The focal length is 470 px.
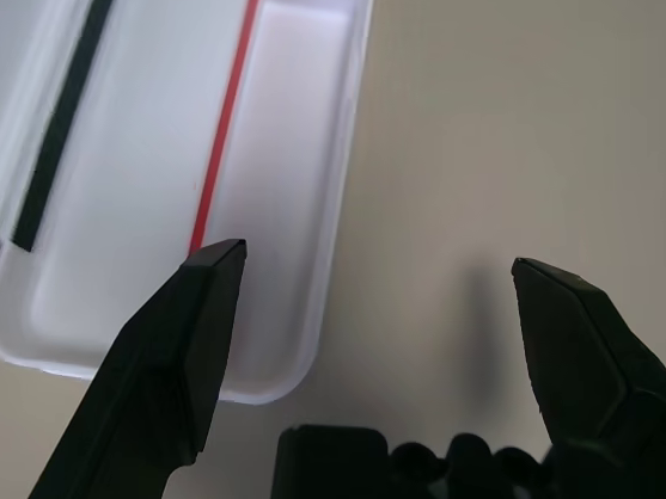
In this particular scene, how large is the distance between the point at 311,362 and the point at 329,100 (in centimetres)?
8.1

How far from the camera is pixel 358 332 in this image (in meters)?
0.135

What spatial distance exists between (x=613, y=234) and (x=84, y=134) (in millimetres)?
169

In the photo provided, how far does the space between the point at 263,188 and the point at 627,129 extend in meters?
0.120

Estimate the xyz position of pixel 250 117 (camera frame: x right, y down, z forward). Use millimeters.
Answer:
(-26, -42, 152)

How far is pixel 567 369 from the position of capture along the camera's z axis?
91 mm

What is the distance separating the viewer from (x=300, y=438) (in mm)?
64

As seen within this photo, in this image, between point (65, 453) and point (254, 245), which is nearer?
point (65, 453)

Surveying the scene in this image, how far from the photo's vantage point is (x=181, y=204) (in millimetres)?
144

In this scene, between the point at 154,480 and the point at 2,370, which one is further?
the point at 2,370

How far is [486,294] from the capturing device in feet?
0.454

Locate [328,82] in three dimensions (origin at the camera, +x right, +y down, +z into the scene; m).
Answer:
(-0.002, -0.054, 0.153)

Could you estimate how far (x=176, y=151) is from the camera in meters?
0.148

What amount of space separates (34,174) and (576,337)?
0.155 metres

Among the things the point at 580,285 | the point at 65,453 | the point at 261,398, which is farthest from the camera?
the point at 261,398

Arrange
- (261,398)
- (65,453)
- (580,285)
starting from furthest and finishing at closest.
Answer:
(261,398)
(580,285)
(65,453)

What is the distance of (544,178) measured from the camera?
14.7 cm

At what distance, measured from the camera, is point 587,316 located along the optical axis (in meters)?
0.087

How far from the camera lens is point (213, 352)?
0.095m

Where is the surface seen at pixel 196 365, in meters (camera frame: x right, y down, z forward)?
(-0.024, 0.021, 0.084)

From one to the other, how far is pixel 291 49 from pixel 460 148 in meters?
0.065

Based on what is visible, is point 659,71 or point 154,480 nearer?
point 154,480

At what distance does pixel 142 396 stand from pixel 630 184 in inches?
5.95
